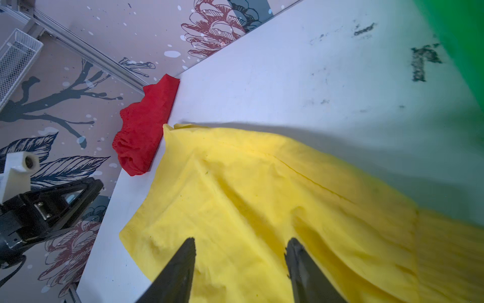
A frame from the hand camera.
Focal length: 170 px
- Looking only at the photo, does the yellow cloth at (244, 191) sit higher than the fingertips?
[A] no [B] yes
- [B]
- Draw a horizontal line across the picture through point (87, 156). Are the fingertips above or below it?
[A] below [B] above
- [A]
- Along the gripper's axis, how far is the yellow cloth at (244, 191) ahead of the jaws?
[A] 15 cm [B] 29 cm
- [A]
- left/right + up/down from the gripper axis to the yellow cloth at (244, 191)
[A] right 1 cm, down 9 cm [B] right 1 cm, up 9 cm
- [A]
